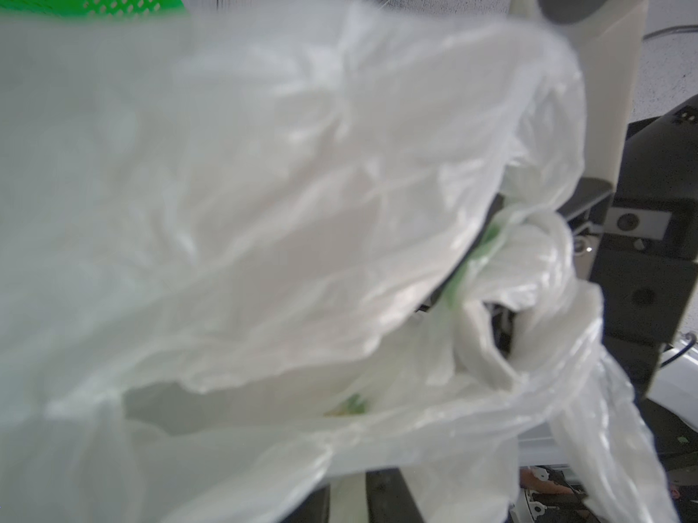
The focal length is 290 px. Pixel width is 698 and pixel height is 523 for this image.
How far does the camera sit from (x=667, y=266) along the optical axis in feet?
0.340

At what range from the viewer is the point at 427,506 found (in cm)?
8.4

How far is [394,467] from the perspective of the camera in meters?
0.074

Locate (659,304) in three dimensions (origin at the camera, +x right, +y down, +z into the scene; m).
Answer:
(0.107, 0.014, 0.104)

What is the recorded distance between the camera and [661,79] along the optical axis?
1.717 ft

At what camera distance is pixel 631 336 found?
0.352 ft

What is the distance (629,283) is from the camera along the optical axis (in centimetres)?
10.8

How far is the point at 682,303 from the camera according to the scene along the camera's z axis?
0.102 metres

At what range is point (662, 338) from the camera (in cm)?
10.3

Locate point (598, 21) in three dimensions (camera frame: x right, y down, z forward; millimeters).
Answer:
(67, -61, 85)

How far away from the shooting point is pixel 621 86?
8.8cm
